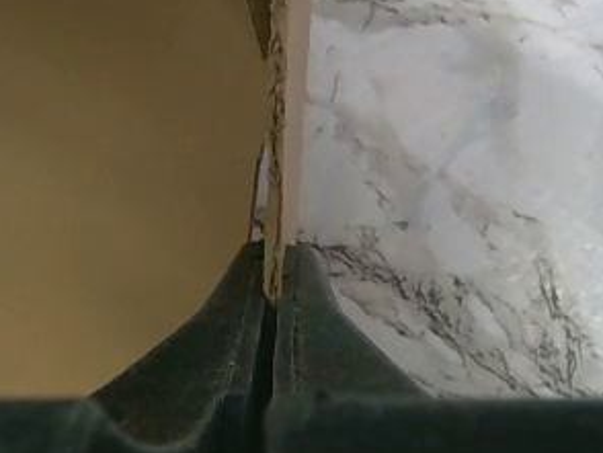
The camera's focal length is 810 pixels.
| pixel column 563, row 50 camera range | 280 millimetres |
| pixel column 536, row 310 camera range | 279 millimetres |
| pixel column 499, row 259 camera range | 282 millimetres |
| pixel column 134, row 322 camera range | 256 millimetres |
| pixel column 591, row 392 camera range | 275 millimetres |
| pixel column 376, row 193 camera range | 291 millimetres |
